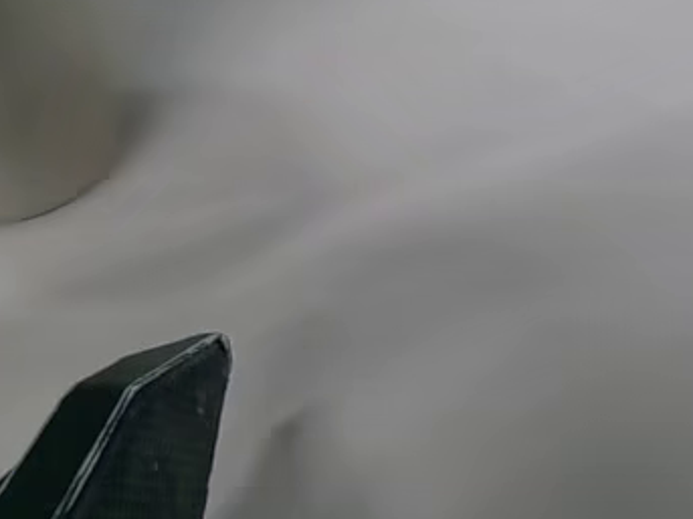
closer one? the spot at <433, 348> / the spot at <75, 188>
the spot at <433, 348>
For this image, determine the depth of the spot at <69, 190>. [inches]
roughly 6.6 inches
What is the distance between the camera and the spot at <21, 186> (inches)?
roughly 6.5 inches
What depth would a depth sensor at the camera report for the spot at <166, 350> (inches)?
roughly 3.7 inches
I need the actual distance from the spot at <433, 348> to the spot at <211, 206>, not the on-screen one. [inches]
roughly 2.3 inches
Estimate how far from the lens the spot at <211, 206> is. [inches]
roughly 6.3 inches
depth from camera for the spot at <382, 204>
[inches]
roughly 6.0 inches
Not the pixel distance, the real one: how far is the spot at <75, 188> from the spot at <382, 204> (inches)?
roughly 2.5 inches
